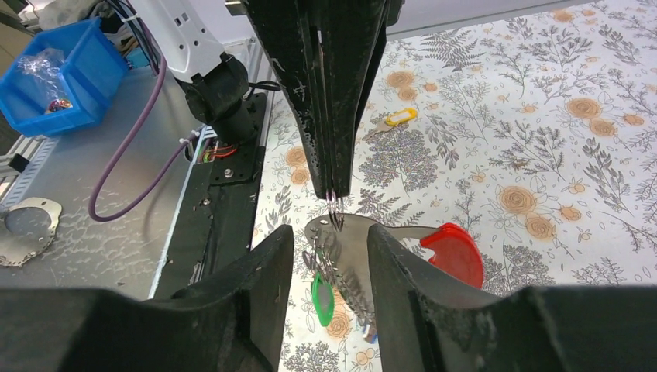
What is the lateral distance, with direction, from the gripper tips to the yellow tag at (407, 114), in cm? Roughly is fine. Close to 12 centimetres to the right.
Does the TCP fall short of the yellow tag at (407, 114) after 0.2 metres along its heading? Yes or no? yes
